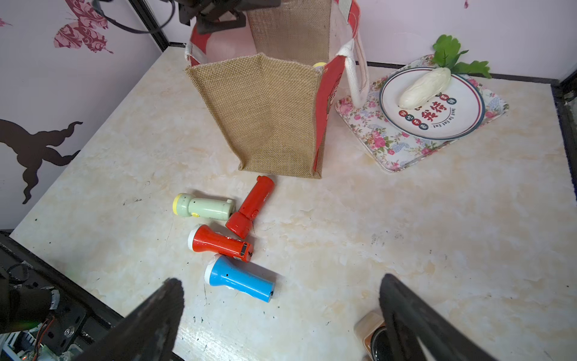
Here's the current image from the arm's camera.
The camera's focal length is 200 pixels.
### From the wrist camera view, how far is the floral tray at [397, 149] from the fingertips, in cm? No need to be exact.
43 cm

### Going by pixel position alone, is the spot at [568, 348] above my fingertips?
no

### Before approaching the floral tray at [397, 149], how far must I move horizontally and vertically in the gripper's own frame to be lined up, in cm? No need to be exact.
right: 25 cm, then down: 6 cm

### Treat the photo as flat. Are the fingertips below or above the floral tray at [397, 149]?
below

